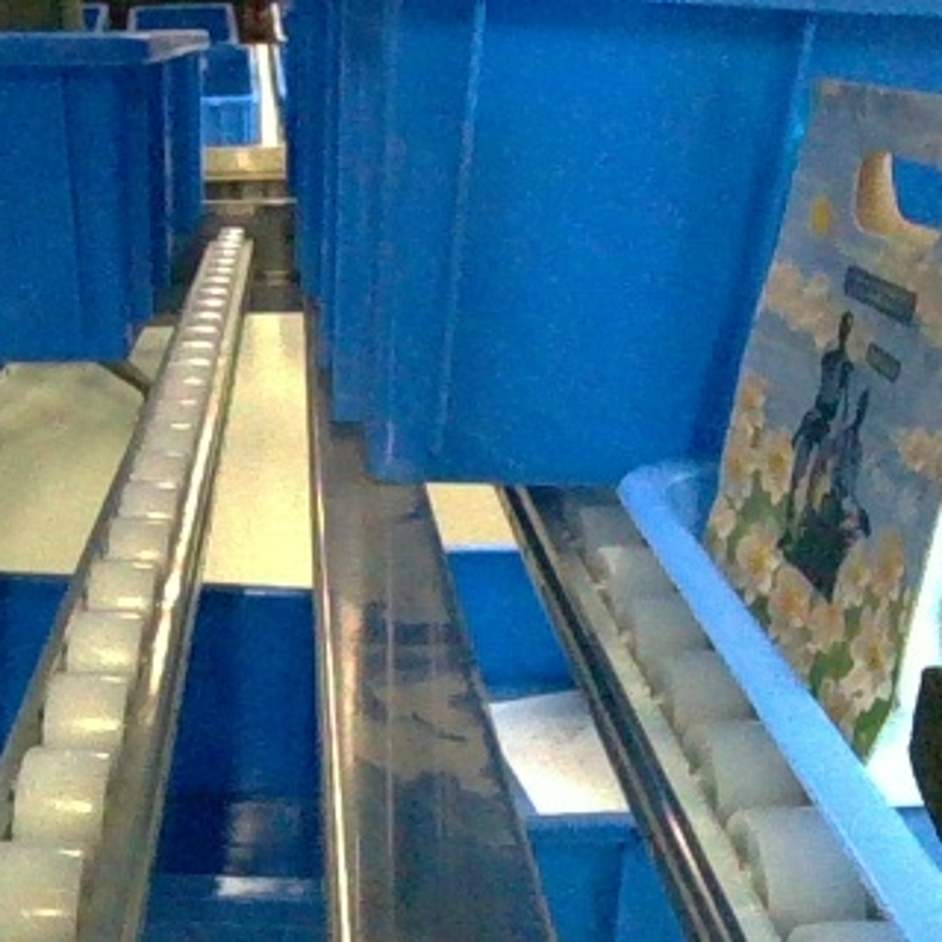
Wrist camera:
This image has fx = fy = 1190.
Query: What distance lies between the conveyor at pixel (110, 628) and the tips of the gripper?
Result: 28.9 centimeters
